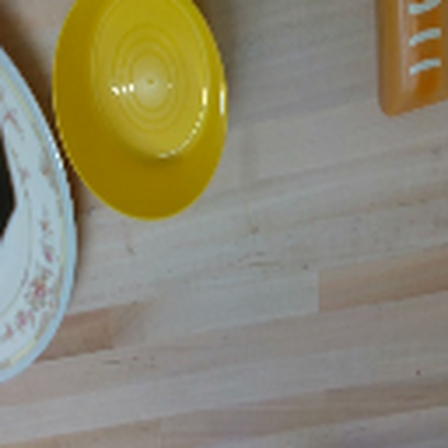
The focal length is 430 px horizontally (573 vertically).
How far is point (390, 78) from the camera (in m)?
0.308
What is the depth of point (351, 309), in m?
0.411
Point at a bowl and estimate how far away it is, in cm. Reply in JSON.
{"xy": [141, 89], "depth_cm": 33.2}
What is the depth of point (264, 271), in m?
0.396
